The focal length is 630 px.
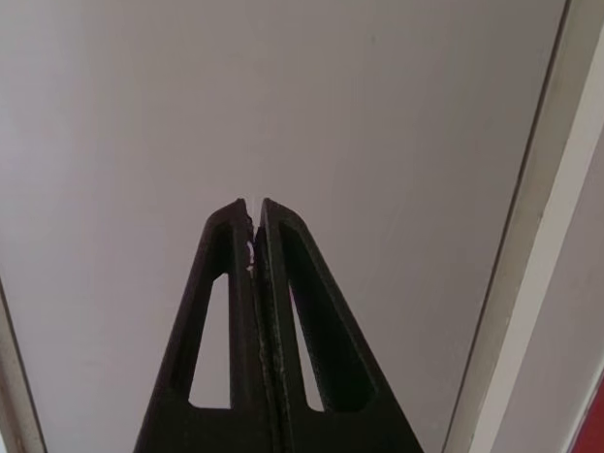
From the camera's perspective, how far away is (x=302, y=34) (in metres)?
0.531

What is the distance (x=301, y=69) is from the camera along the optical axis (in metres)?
0.546

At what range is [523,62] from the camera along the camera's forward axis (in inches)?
22.46

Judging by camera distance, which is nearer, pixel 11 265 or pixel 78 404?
pixel 11 265

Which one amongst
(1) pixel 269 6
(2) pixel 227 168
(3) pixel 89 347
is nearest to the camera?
(1) pixel 269 6

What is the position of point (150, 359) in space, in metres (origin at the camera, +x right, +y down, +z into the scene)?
(-0.173, 0.153, 0.701)

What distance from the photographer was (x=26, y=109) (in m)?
0.528

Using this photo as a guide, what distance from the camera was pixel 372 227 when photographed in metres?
0.641

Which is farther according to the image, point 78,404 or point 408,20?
point 78,404

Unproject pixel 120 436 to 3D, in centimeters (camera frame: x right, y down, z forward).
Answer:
(-23.0, 26.8, 76.8)

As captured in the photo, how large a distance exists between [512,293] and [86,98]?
47.8 cm

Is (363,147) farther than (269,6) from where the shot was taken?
Yes

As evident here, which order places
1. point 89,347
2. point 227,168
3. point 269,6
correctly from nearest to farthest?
point 269,6, point 227,168, point 89,347

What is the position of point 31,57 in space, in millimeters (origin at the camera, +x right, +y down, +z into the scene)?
(-227, -143, 506)

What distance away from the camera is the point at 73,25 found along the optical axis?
0.498 m

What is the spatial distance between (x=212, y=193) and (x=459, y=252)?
0.260m

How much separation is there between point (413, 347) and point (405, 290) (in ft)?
0.279

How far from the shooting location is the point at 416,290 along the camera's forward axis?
693 mm

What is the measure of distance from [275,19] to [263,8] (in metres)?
0.014

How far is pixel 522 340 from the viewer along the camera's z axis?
2.314 ft

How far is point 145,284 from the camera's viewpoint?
645mm

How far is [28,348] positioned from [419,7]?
53.0 cm

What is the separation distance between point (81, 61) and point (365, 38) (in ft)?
0.782
